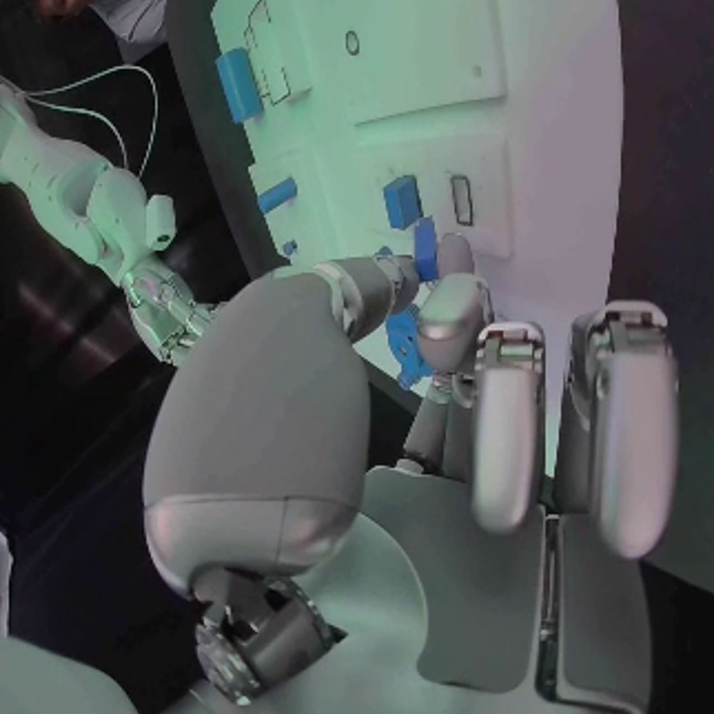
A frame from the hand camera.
> distance from pixel [617, 47] to pixel [431, 63] (inches)?
Approximately 3.3 inches.
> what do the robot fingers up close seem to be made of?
metal and hard plastic
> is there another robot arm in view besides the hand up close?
yes, there's another robot arm over on the left.
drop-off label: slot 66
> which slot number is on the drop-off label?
the label says slot 66.
> In this image, is pixel [123, 415] over 30 inches away from the camera? Reply YES or NO.
YES.
> Depth of the board at [404, 32] from the viewer (inches)?
Approximately 4.3 inches.
> I need the actual distance from the board at [404, 32] to pixel [406, 371], not the on-screen one. (in inches)
Approximately 8.2 inches.
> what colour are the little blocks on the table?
blue
